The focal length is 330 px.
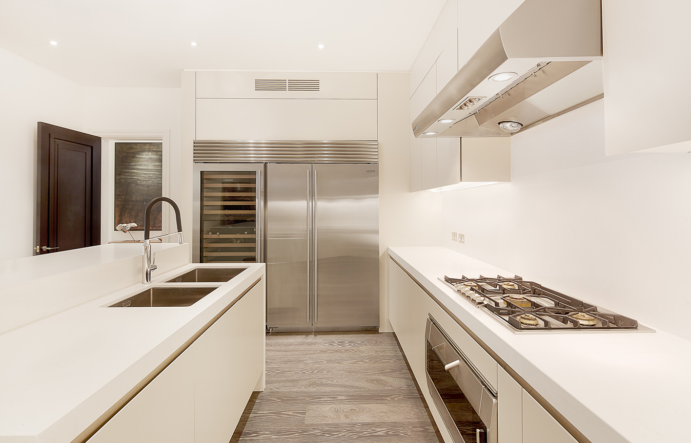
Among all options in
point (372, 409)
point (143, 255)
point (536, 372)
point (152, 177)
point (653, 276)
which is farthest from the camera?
point (152, 177)

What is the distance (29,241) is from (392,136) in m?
3.70

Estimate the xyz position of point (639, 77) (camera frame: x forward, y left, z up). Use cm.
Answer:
(75, -67, 33)

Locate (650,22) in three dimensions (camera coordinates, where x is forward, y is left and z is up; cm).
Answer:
(72, -67, 44)

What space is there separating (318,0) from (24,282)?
2.20m

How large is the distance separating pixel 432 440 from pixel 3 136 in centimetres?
417

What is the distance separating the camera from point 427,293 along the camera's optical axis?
185cm

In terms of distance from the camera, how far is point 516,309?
3.91 ft

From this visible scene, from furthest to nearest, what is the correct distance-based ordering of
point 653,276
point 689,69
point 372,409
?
point 372,409 → point 653,276 → point 689,69

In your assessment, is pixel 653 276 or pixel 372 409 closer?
pixel 653 276

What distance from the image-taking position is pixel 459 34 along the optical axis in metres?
1.94

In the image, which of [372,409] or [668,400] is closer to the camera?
[668,400]

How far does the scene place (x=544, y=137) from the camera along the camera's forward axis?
167 cm

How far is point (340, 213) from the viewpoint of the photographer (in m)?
3.20

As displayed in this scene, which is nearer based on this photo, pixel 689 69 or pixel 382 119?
pixel 689 69

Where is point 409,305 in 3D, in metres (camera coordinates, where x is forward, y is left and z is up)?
(2.26, -0.44, -0.58)

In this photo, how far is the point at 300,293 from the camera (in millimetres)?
3188

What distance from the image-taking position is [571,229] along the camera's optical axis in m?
1.49

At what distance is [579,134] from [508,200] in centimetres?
66

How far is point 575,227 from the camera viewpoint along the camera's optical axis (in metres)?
1.46

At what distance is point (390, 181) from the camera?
10.9 feet

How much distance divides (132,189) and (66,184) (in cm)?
92

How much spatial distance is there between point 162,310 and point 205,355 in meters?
0.23
